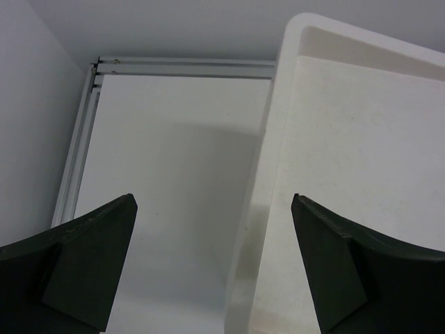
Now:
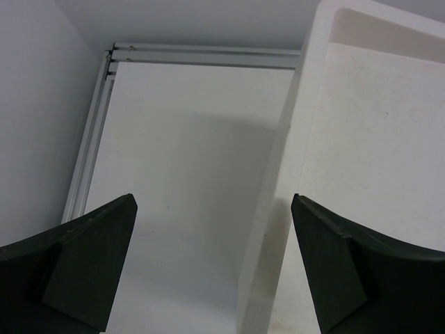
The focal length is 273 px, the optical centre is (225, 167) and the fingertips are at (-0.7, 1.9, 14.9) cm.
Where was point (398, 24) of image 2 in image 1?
[357, 40]
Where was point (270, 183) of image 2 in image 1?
[251, 182]
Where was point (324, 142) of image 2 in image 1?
[297, 145]
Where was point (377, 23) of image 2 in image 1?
[340, 38]
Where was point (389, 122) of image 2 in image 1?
[354, 125]
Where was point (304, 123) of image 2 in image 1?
[277, 128]
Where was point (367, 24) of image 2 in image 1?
[331, 39]
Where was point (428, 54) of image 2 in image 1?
[385, 65]
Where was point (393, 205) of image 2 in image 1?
[361, 199]
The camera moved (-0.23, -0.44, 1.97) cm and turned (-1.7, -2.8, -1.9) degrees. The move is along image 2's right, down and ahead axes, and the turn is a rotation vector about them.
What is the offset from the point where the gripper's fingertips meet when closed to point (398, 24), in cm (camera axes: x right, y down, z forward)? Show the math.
Same point in image 1: (357, 40)
Lens distortion: small
Corrected for the turn = (357, 40) rotated by (1.7, 2.8, 1.9) degrees = (380, 31)
Shift in x = 380 - 398 = -18 px
Pixels from centre = 380 - 225 = 155 px
Depth = (focal length * move right - pixels from centre * move ahead) / shift = (273 * (-0.23) - 155 * 1.97) / (-18) = (-62.79 - 305.35) / (-18) = -368.14 / (-18) = 20.5 cm
Right of the camera: about 13.2 cm
Down from the camera: about -10.9 cm
From the fingertips = (right, down, depth) - fingertips = (13.2, -10.9, 20.5) - (-0.7, 1.9, 14.9) = (13.9, -12.8, 5.6) cm
Would closing now pinch that exact spot? no
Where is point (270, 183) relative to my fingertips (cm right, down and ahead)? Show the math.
Same point in image 1: (251, 182)
Lens distortion: small
Corrected for the turn = (251, 182) rotated by (1.7, 2.8, 1.9) degrees = (264, 175)
Shift in y = 175 - 183 = -8 px, too small to triangulate
Depth: about 20.2 cm
Right of the camera = (x - centre x) * depth / focal length = (270 - 225) * 20.2 / 273 = 3.3 cm
Down from the camera = (y - centre y) * depth / focal length = (183 - 167) * 20.2 / 273 = 1.2 cm
From the fingertips = (right, down, depth) - fingertips = (3.3, 1.2, 20.2) - (-0.7, 1.9, 14.9) = (4.0, -0.7, 5.3) cm
Would closing now pinch that exact spot? no
